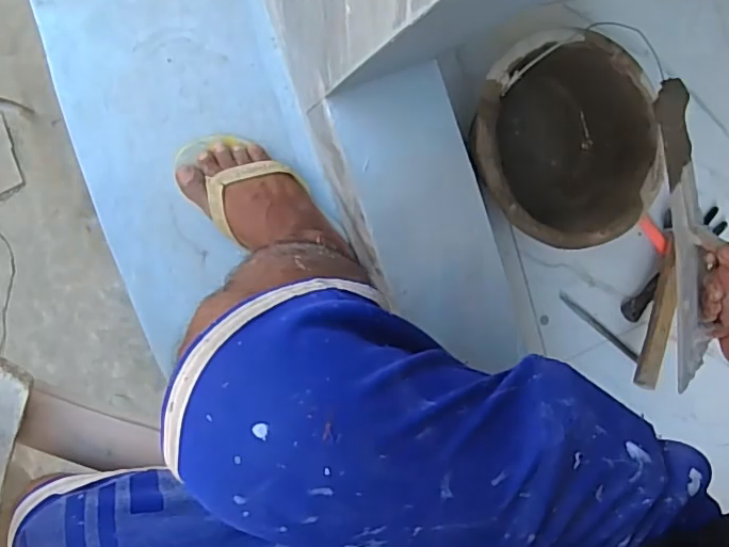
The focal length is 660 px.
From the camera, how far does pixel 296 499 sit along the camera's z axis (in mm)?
294

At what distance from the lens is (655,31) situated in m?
0.89

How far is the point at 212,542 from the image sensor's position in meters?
0.46

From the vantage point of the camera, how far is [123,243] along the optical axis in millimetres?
743

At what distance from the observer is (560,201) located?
33.29 inches

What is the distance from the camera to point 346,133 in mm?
632

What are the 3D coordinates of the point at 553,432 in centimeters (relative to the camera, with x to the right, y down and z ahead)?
(10.7, 9.0, 35.6)

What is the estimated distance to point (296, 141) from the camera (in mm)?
771

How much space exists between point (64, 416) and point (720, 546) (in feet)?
1.82

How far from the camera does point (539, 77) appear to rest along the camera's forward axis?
79.7 cm

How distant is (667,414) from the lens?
39.54 inches

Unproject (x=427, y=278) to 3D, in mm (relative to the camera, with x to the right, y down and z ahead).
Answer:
(64, 5, 666)

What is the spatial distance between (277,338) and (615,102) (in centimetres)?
62.1

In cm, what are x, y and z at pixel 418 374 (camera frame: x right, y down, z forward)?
(2.8, 5.2, 33.8)
